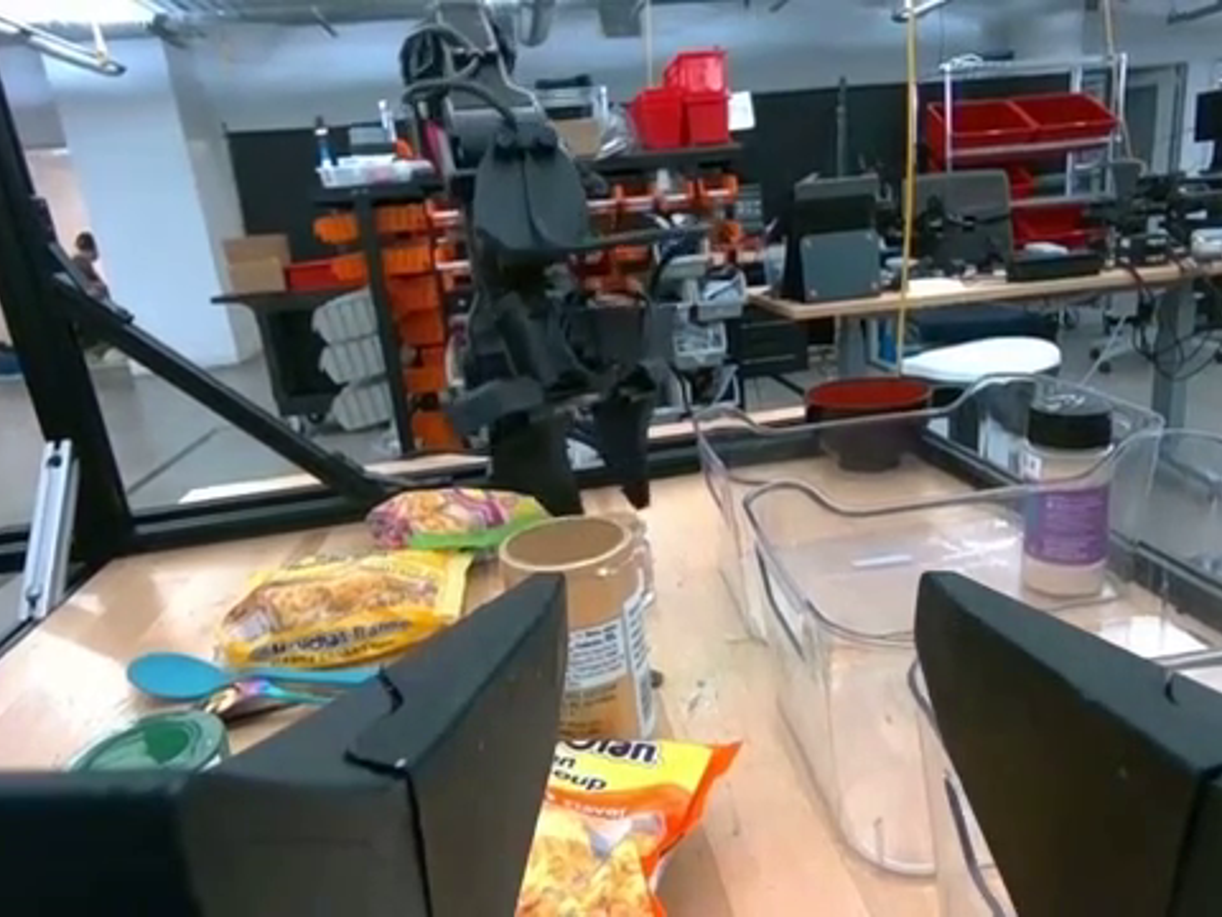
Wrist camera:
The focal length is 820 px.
Question: In the camera view, does sliding the jar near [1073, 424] away from the green lid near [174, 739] mean moving it left or right?
a. left b. right
Answer: b.

Question: In 'from the camera, the green lid is on the ___ of the orange ramen packet near [625, 793]', which option is correct, right or left?
a. left b. right
Answer: a.

Question: Tap the jar on its right side, camera view. Does the jar end up closer or farther, relative to the orange ramen packet near [625, 793]?
a. farther b. closer
Answer: b.

Question: In a top-to-bottom list of what's in the photo, would the green lid be placed ahead of the jar?
a. yes b. no
Answer: b.

Question: Compared with the orange ramen packet near [625, 793], does the jar have more room between it and the photo's top edge?
a. yes b. no
Answer: b.

